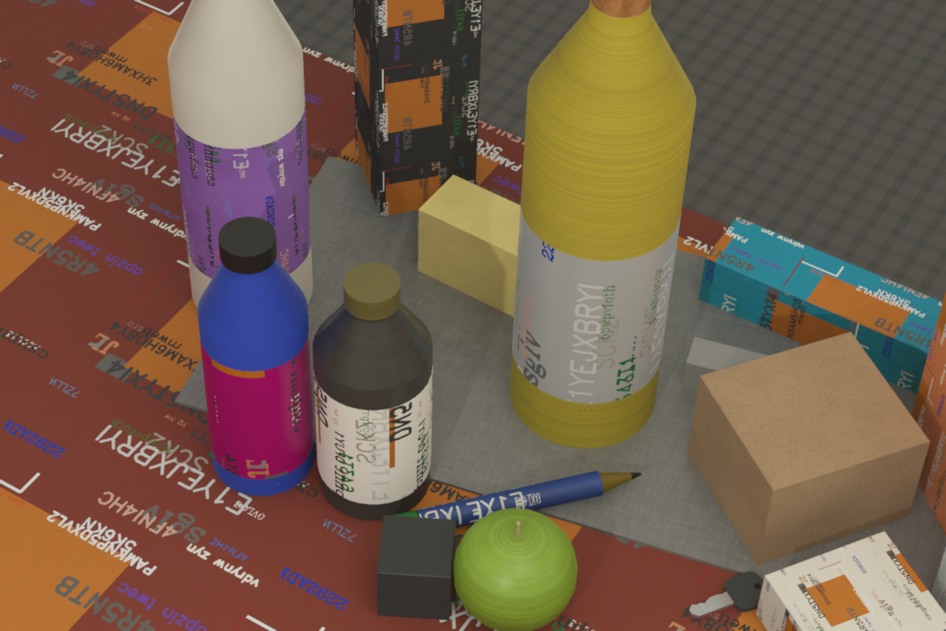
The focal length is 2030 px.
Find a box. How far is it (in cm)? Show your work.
Pixel: (805, 447)
Opposite edges: (704, 478), (908, 412)
Apparent size = sqrt((908 - 704)**2 + (478 - 412)**2) = 214 px
Physical size ~ 12.3 cm
Distance from the camera = focal length * physical size / apparent size = 2030 * 12.3 / 214 = 116.7 cm
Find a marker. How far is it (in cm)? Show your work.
Pixel: (527, 497)
Opposite edges: (437, 518), (641, 474)
Apparent size = sqrt((641 - 437)**2 + (518 - 474)**2) = 209 px
Physical size ~ 12.3 cm
Distance from the camera = focal length * physical size / apparent size = 2030 * 12.3 / 209 = 119.5 cm
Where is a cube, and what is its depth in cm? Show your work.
Pixel: (415, 567)
Opposite edges: (412, 617), (418, 517)
Apparent size = sqrt((418 - 412)**2 + (617 - 517)**2) = 100 px
Physical size ~ 5.4 cm
Distance from the camera = focal length * physical size / apparent size = 2030 * 5.4 / 100 = 109.6 cm
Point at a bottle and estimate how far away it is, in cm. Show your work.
Pixel: (373, 399)
Opposite edges: (314, 391), (431, 391)
Apparent size = 431 - 314 = 117 px
Physical size ~ 6.4 cm
Distance from the camera = focal length * physical size / apparent size = 2030 * 6.4 / 117 = 111.0 cm
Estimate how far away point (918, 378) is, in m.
1.221
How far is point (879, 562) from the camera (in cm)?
109.5
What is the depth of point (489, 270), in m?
1.251
